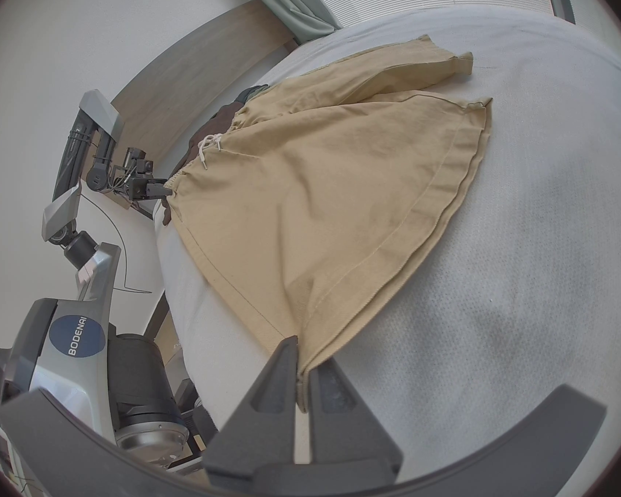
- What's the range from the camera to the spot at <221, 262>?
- 179mm, roughly.
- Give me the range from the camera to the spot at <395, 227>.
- I'd estimate 106mm.
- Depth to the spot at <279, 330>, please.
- Approximately 123mm.
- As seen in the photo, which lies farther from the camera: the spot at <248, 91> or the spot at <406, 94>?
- the spot at <248, 91>
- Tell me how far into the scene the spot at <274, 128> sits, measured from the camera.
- Its depth is about 222mm.
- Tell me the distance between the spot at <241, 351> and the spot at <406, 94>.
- I get 278mm.
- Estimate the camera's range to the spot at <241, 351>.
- It's roughly 136mm from the lens.
